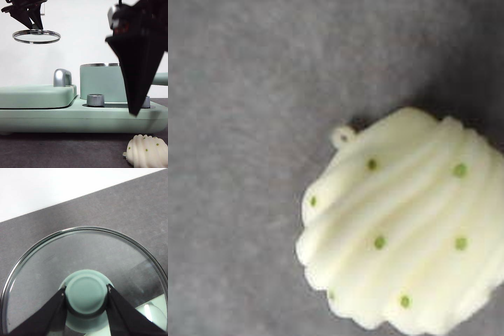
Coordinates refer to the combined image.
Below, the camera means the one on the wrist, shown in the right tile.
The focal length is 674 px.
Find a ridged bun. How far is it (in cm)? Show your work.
Position in the image: (414, 219)
Endpoints: (365, 327), (458, 121)
Span in the image = √((458 - 365)² + (327 - 121)²) = 226 px
Actual span ≈ 5.6 cm
Depth = focal length × actual span / span in the image = 674 × 5.6 / 226 = 16.7 cm
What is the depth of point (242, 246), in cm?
19.1
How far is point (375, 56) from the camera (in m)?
0.177
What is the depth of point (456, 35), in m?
0.174
